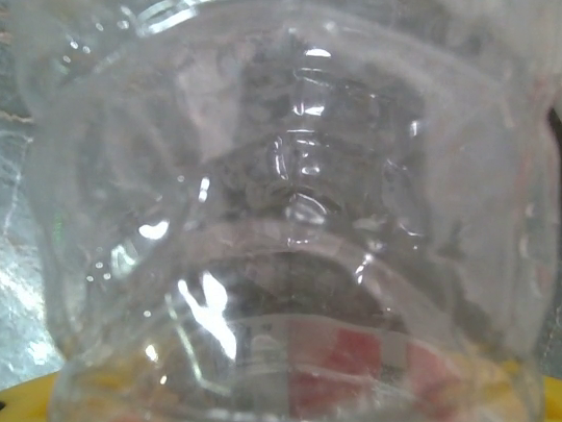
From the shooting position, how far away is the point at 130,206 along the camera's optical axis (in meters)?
0.10

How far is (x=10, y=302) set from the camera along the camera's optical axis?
0.10m

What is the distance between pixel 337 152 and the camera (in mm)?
98

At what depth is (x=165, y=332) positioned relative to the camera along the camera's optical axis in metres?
0.10

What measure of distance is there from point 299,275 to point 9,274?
67 millimetres

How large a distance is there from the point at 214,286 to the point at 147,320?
0.02 metres

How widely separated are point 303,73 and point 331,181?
0.03 metres

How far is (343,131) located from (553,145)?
0.06 metres

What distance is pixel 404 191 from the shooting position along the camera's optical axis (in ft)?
0.32

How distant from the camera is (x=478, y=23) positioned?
0.319ft

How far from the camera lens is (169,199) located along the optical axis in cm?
9.7

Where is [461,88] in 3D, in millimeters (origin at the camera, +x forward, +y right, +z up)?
(97, 44, 30)

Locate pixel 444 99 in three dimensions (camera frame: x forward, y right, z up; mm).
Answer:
(97, 40, 27)

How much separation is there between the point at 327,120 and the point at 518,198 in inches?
2.08

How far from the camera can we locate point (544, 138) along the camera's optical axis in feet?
0.33

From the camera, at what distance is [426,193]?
9.8 centimetres

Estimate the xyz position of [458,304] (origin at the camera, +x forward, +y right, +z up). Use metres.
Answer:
(0.099, 0.044, -0.023)
